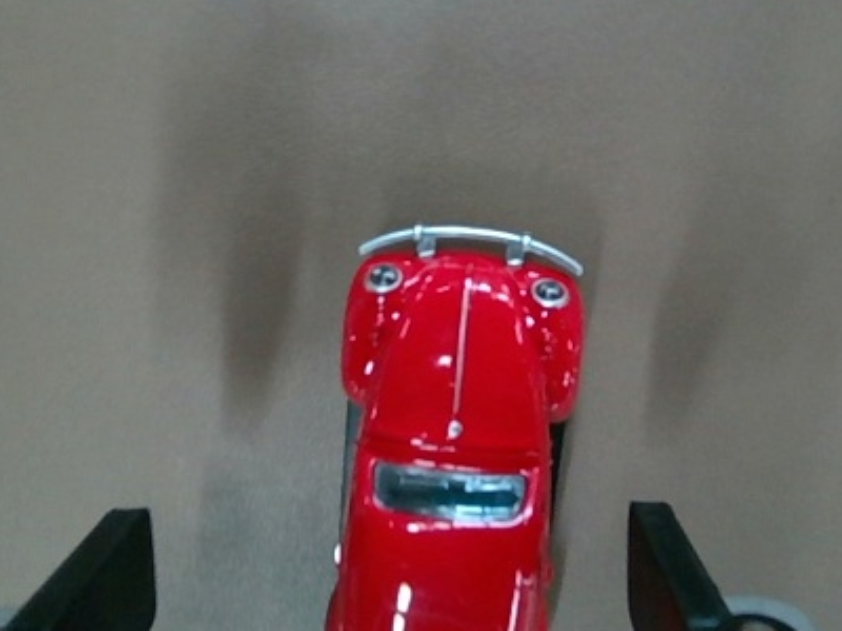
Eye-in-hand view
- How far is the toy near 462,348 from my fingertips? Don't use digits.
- Five centimetres
